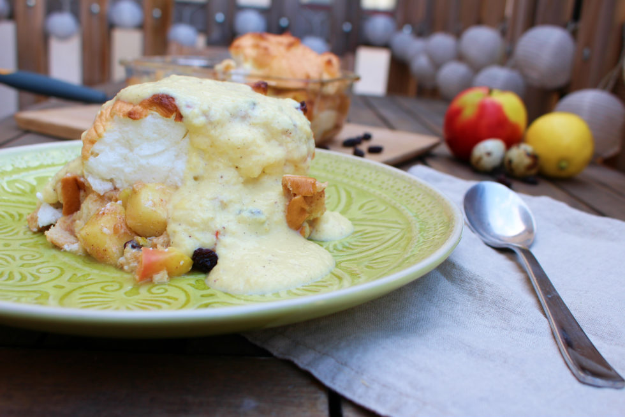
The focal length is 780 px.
[INFO] the red and yellow apple at <483, 119> depth: 0.636 meters
[INFO] further back: the spoon bowl at <499, 215> or the spot at pixel <198, 122>: the spoon bowl at <499, 215>
[INFO] viewer distance to the spot at pixel <258, 146>: 0.398 meters
[INFO] camera proximity the spot at pixel <159, 179> vs the lemon at <560, 144>: the spot at pixel <159, 179>
[INFO] the spot at pixel <621, 0> observed depth: 0.739 meters
[INFO] d(the lemon at <560, 144>, the spoon bowl at <499, 215>): 0.169 meters
[INFO] the red and yellow apple at <483, 119> → the spot at pixel <198, 122> length: 0.318 meters
